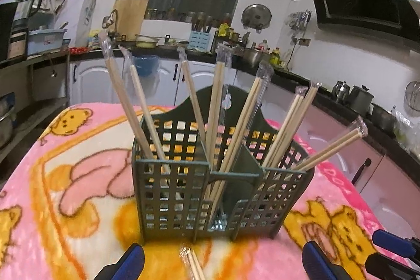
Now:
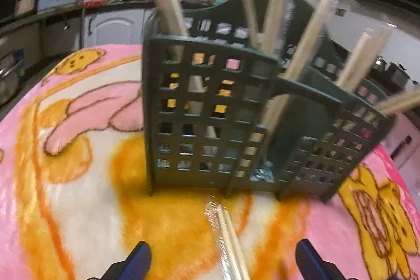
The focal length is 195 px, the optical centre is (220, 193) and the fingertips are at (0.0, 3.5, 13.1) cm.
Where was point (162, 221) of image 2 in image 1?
[153, 261]
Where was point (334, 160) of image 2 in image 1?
[268, 209]
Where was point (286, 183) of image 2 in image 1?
[234, 230]
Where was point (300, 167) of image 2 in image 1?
[241, 219]
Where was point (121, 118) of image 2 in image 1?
[115, 186]
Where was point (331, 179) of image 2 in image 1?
[272, 221]
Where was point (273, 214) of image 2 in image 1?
[227, 252]
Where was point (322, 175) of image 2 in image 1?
[263, 220]
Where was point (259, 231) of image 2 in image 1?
[217, 264]
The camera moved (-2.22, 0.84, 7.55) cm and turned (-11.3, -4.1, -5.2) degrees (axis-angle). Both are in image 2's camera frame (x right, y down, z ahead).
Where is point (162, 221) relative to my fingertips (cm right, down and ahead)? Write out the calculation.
Match in image 1: (153, 261)
Lens distortion: too large to triangulate
Depth by eye ≈ 12.8 cm
Right of the camera = (x - centre x) * depth / focal length = (162 - 220) * 12.8 / 195 = -3.8 cm
Down from the camera = (y - centre y) * depth / focal length = (221 - 193) * 12.8 / 195 = 1.8 cm
From the fingertips = (right, down, depth) - fingertips = (-3.8, 1.8, 12.8) - (0.0, 3.5, 13.1) = (-3.8, -1.7, -0.3) cm
Between the fingers? maybe
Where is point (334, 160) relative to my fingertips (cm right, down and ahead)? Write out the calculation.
Match in image 1: (268, 209)
Lens distortion: too large to triangulate
Depth by eye ≈ 13.6 cm
Right of the camera ≈ 9.2 cm
Down from the camera ≈ -2.7 cm
From the fingertips = (right, down, depth) - fingertips = (9.2, -2.7, 13.6) - (0.0, 3.5, 13.1) = (9.2, -6.2, 0.5) cm
Between the fingers? no
